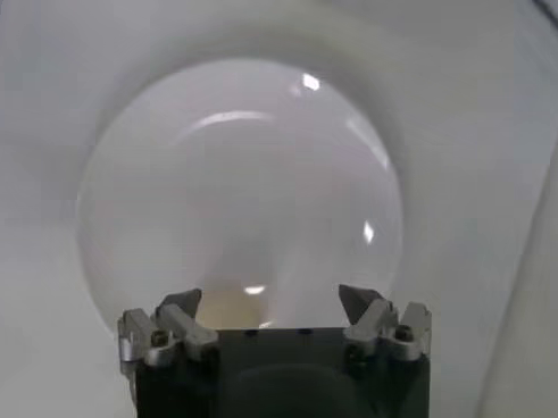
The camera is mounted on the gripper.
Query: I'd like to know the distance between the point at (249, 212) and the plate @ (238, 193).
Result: 23 mm
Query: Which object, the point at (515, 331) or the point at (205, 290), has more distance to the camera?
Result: the point at (515, 331)
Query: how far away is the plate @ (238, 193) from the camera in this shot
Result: 378 mm
